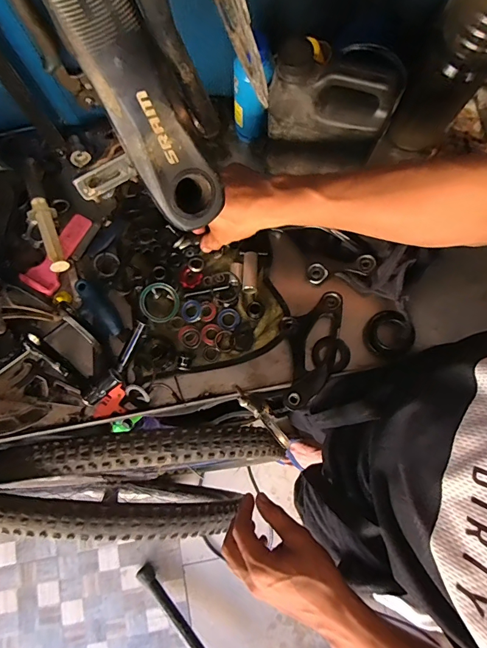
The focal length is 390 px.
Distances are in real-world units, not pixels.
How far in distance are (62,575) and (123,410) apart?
3.679 ft

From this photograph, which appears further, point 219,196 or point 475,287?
point 475,287

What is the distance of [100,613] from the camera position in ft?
3.940

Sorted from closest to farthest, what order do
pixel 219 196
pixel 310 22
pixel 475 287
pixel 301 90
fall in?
pixel 219 196 < pixel 301 90 < pixel 310 22 < pixel 475 287

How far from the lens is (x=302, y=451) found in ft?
4.046

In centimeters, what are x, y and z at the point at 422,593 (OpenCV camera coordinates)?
(15.0, 22.6, 32.2)

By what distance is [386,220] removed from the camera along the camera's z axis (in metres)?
0.385

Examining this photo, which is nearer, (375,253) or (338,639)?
(338,639)

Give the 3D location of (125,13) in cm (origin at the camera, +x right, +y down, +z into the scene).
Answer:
(-5.8, -15.3, 19.0)

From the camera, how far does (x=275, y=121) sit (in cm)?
44.4

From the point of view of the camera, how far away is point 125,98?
0.690ft

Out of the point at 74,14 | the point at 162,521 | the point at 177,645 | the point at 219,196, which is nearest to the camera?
the point at 74,14

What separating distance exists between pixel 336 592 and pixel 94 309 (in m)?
0.414

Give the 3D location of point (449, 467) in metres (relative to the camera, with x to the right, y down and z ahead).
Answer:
(0.154, 0.108, 0.288)

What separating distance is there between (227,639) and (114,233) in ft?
4.180

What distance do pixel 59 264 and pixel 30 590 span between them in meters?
1.258

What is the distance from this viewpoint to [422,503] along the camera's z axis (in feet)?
1.000

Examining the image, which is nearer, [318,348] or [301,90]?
[301,90]

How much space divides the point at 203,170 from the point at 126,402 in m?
0.343

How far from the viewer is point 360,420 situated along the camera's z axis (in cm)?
43.4

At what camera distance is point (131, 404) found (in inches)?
19.70

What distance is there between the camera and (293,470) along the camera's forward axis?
4.203 feet

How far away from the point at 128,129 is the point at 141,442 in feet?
1.862
